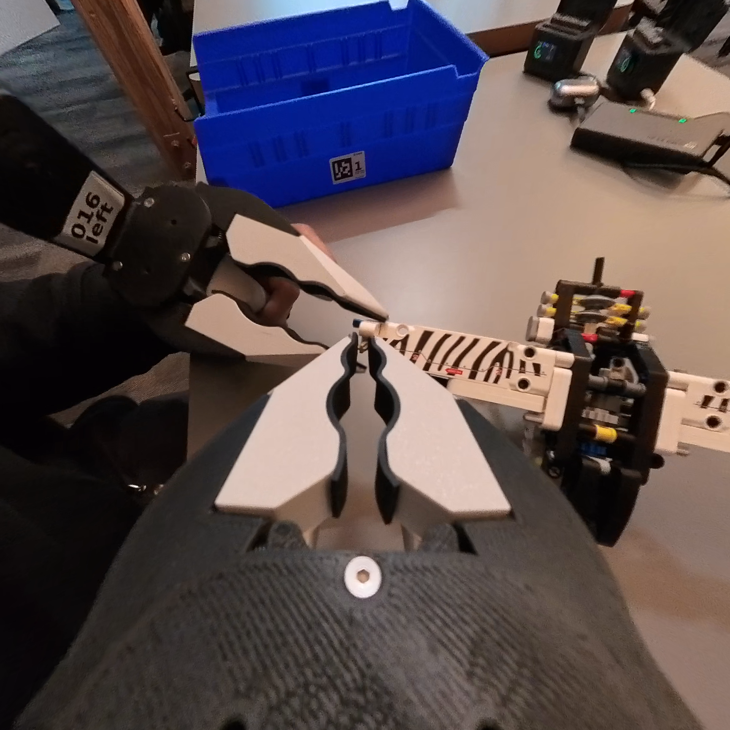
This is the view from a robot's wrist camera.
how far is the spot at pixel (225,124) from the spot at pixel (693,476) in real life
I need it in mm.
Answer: 459
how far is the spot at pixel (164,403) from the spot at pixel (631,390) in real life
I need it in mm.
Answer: 428
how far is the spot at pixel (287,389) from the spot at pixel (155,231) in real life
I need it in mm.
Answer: 145
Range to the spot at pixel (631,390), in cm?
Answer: 14.5
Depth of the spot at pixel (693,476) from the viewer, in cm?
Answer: 20.7
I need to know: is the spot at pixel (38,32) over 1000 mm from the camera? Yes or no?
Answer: Yes.
